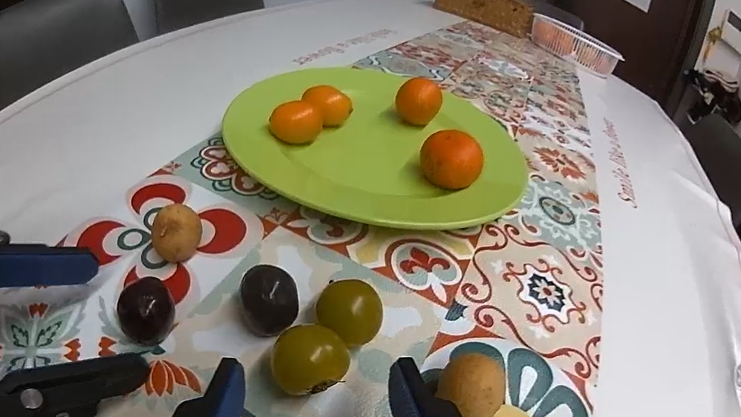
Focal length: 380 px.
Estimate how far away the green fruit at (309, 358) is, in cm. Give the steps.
Actual size ≈ 2.8 cm
Endpoints: (271, 365), (348, 352)
Apparent size = √((348 - 271)² + (365 - 352)²) = 78 px
Depth = focal length × actual size / apparent size = 380 × 2.8 / 78 = 13.6 cm
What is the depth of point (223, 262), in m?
0.187
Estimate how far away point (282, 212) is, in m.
0.216
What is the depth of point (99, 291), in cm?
16.9
